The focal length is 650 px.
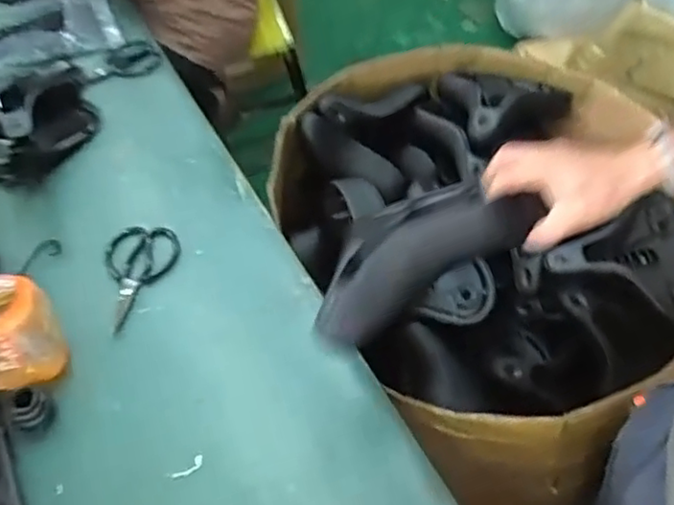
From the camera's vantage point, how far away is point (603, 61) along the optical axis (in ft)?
6.73

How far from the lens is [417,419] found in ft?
2.72

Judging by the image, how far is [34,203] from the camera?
0.98m

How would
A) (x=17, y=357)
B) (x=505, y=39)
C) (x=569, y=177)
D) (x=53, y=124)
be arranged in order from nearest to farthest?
(x=569, y=177), (x=17, y=357), (x=53, y=124), (x=505, y=39)

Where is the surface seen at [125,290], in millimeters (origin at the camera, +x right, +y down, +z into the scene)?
(-291, 52, 889)

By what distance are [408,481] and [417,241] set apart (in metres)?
0.34

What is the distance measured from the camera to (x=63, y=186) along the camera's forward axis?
0.98 metres

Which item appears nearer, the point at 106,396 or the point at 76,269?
the point at 106,396

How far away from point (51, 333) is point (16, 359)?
4.6cm

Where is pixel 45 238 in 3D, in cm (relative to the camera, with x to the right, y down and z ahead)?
(-42.4, -2.1, 94.3)

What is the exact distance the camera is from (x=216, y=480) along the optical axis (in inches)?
30.06

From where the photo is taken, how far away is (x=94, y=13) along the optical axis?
131.2 cm

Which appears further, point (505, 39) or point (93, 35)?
point (505, 39)

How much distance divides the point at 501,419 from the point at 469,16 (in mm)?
2141

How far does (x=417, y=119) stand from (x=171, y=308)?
0.59 metres

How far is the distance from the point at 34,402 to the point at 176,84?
668 mm

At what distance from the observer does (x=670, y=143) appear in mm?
535

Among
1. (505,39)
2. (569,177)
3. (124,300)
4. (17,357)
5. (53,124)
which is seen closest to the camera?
(569,177)

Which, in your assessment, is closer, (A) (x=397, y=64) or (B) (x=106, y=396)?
(B) (x=106, y=396)

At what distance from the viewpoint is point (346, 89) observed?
1209 mm

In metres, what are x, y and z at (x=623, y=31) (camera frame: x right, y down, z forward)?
(0.901, -0.696, 2.020)

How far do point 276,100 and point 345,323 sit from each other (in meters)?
1.54

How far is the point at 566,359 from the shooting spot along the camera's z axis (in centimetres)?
103.3
